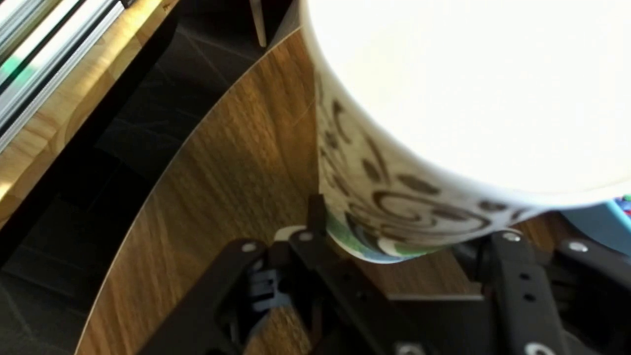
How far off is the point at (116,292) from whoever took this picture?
The camera is 19.2 cm from the point at (116,292).
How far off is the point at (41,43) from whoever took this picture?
The camera is 43.0 cm from the point at (41,43).
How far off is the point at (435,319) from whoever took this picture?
The camera is 8.9 cm from the point at (435,319).
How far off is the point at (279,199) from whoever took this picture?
The camera is 21.6 cm from the point at (279,199).
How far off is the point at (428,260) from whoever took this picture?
The camera is 21.6 cm from the point at (428,260).
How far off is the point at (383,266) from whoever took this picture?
The camera is 21.2 cm from the point at (383,266).
